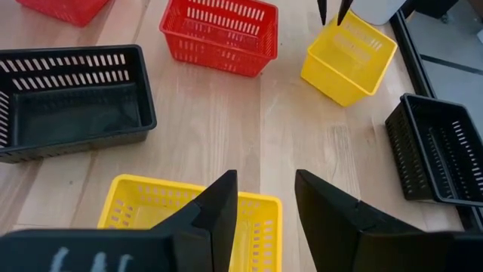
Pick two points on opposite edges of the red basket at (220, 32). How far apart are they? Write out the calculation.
Real span ≈ 14.5 cm
Edges: (166, 38), (277, 38)
Span in the image = 277 - 166 = 111 px
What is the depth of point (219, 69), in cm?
35.5
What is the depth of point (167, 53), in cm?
34.6
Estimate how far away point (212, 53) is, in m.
0.322
